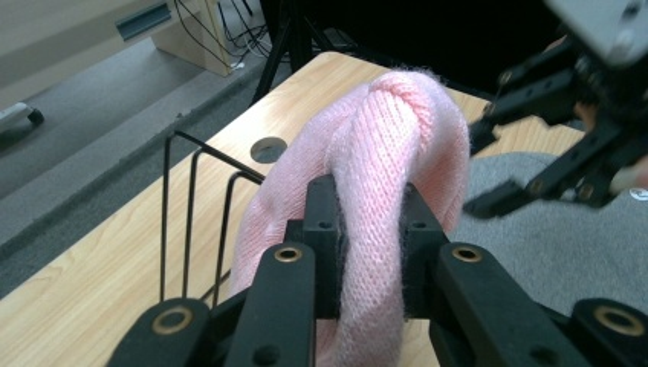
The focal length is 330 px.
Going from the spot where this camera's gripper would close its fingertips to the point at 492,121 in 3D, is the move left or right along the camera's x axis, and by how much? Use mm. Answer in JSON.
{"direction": "right", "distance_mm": 107}

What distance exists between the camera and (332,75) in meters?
0.54

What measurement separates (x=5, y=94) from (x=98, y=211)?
424 millimetres

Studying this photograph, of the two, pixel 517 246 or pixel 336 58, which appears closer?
pixel 517 246

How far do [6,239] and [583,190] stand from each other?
4.833ft

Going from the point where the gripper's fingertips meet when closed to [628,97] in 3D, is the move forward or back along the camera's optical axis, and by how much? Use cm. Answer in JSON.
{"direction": "forward", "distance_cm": 4.9}

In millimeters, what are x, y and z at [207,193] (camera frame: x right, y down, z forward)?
(-141, 12, 397)

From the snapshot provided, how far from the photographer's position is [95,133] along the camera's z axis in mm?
1370

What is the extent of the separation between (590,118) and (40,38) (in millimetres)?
1330

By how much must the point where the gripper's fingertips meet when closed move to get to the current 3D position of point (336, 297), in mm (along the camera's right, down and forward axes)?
(-7, 20, -33)

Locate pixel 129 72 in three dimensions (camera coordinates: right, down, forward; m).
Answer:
(-0.981, -0.557, 1.653)

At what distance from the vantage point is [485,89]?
1.24m

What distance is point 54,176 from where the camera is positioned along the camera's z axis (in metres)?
1.23

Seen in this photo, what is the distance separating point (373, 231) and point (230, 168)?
0.37 m

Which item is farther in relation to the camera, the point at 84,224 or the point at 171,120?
the point at 171,120

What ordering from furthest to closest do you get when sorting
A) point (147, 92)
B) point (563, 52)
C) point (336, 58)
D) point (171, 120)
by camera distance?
point (147, 92) → point (171, 120) → point (336, 58) → point (563, 52)

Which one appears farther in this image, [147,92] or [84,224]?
[147,92]

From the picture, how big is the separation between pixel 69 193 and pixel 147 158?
0.28 m

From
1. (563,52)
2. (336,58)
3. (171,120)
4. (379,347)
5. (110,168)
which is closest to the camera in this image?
(379,347)

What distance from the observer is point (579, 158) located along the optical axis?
18.1 centimetres

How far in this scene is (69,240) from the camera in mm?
1050

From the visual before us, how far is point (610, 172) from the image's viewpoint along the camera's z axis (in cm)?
17.4

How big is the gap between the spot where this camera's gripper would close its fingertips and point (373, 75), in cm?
46.2

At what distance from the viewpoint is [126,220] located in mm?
377

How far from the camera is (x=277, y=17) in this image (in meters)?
1.37

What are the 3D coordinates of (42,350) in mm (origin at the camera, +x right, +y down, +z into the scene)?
(-251, 148, 293)

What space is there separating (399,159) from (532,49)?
124.9cm
